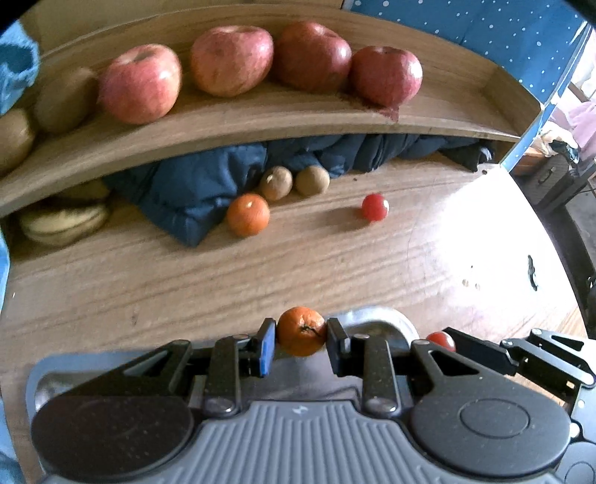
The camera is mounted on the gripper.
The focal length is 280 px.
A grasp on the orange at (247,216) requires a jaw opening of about 3.3 cm.
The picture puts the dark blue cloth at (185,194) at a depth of 18.9 cm.
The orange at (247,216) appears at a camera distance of 19.6 cm.
